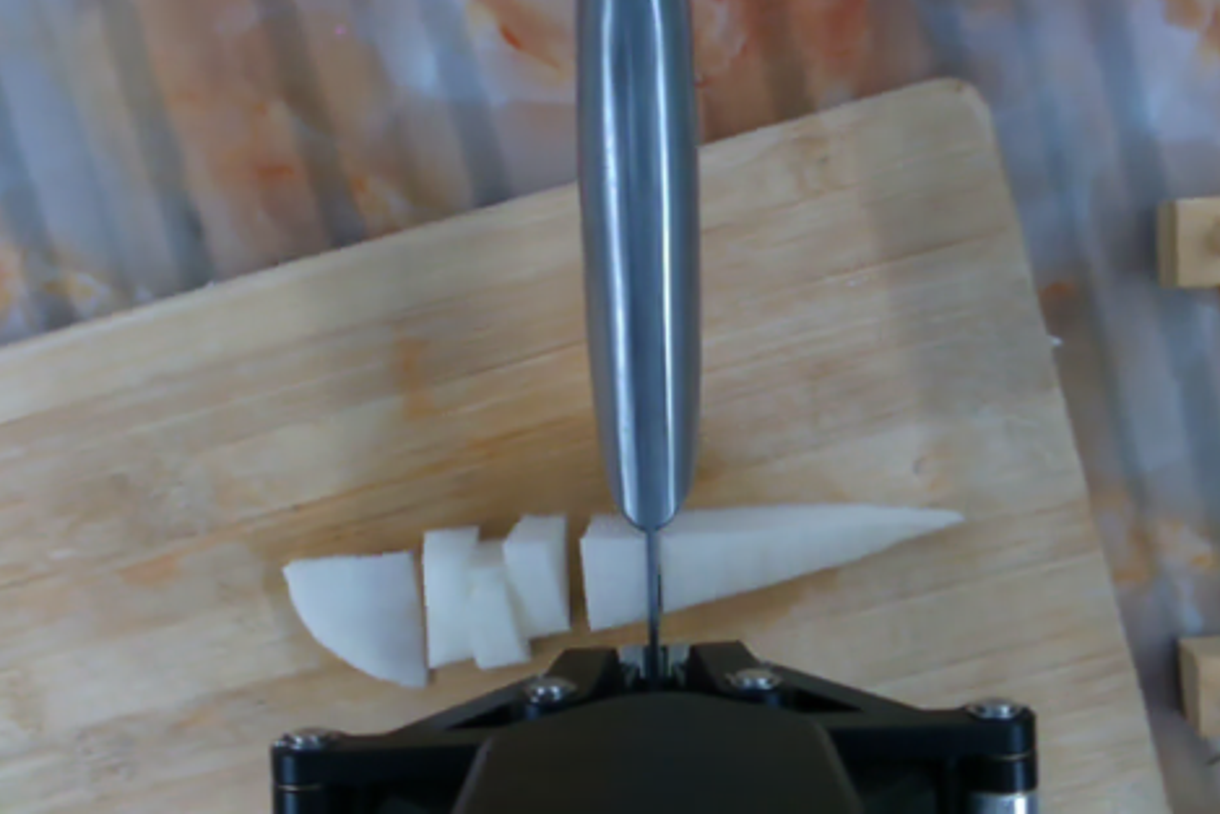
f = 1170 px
<question>If you stretched a string from the grey handle seen at column 638, row 120 straight to the cutting board seen at column 84, row 479, how long would it be?
A: 20.9 centimetres B: 10.5 centimetres C: 7.5 centimetres D: 14.8 centimetres</question>
<answer>A</answer>
<question>Planning a pinch grasp: is the white radish seen at column 355, row 596 narrower than the 1 centimetre finger gap?
A: Yes B: No</question>
<answer>B</answer>
